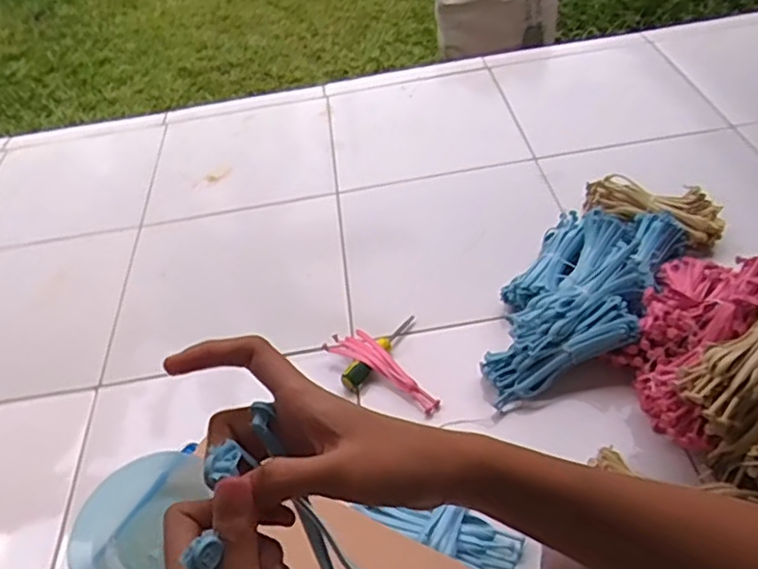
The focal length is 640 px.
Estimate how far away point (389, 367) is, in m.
0.91
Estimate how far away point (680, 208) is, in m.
1.03
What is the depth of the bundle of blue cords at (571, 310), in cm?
92.9
